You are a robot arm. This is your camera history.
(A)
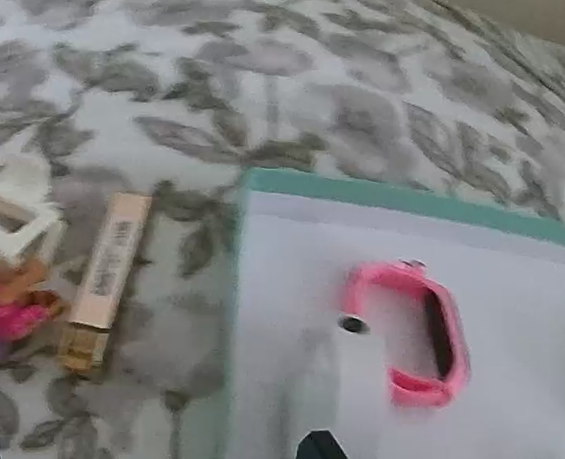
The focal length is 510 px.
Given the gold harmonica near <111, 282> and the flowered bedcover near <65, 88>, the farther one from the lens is the flowered bedcover.
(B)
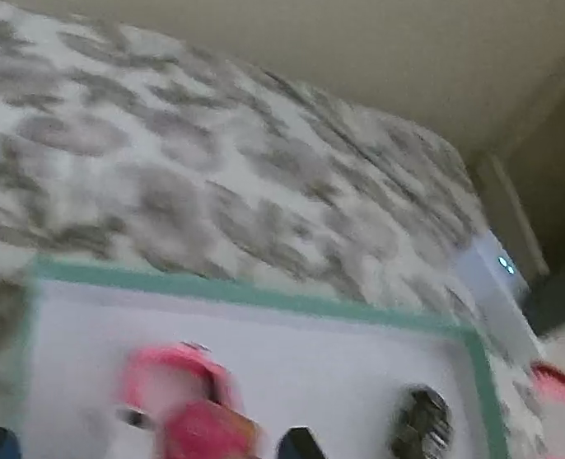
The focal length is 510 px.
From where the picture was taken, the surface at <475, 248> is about 413 millimetres away.
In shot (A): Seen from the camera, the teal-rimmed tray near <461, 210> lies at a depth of 240 millimetres.
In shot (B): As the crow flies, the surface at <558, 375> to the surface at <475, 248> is 172 millimetres.
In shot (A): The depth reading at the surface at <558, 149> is 334 millimetres.
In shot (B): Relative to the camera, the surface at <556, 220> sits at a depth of 638 millimetres.
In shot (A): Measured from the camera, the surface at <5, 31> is 291 millimetres away.
